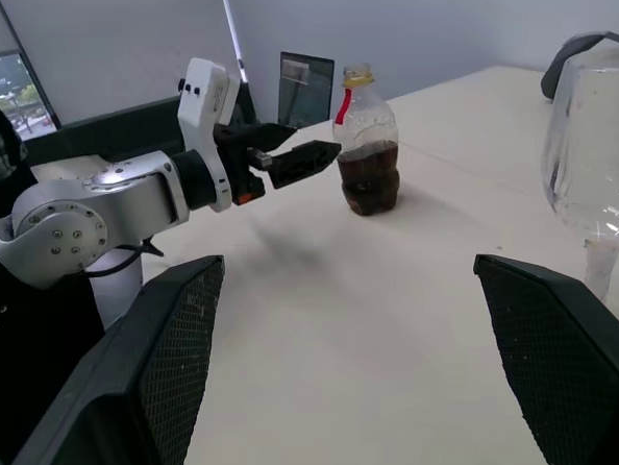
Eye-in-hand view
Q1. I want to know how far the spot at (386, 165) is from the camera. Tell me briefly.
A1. About 40.3 cm.

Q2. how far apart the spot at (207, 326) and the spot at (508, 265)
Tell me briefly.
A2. Straight line: 6.6 cm.

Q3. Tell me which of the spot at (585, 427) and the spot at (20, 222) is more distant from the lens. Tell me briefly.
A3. The spot at (20, 222), by depth.

